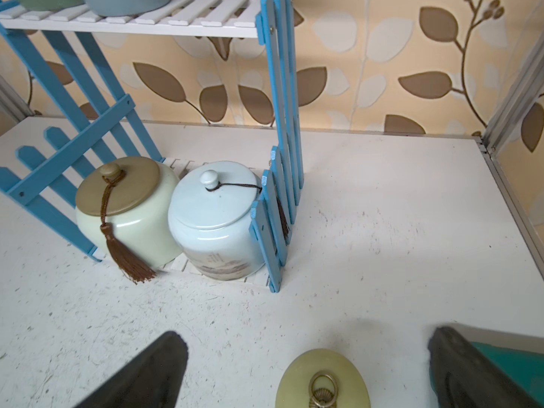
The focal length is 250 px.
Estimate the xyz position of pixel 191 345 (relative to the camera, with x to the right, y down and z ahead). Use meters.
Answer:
(-0.099, 0.167, 0.335)

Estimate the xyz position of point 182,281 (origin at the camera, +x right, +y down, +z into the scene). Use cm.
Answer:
(-12.9, 10.6, 39.1)

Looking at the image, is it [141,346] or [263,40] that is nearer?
[263,40]

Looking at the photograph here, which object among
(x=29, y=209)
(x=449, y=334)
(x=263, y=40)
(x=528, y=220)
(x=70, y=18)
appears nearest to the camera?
(x=449, y=334)

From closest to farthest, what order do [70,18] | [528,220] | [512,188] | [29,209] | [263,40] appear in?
[263,40] < [70,18] < [29,209] < [528,220] < [512,188]

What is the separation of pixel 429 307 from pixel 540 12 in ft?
1.584

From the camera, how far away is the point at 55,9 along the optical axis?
28.3 cm

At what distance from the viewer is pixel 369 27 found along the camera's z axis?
438 millimetres

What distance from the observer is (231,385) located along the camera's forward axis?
301mm

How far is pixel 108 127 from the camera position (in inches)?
16.59

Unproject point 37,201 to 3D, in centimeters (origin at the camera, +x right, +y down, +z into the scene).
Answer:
(-28.5, -0.4, 35.0)

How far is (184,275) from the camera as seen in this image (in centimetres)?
39.6

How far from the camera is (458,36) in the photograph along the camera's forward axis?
0.411 meters

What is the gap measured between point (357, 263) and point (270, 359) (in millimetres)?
170

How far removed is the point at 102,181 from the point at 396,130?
1.864ft

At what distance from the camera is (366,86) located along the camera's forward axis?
1.683 ft

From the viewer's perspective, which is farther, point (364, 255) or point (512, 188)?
point (512, 188)

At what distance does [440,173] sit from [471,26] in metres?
0.242

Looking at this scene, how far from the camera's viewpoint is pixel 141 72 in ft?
1.936

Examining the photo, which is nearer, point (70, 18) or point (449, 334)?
point (449, 334)

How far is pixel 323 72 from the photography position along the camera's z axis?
0.514 meters

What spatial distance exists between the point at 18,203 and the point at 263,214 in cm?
29.3

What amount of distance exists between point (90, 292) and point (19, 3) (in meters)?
0.332
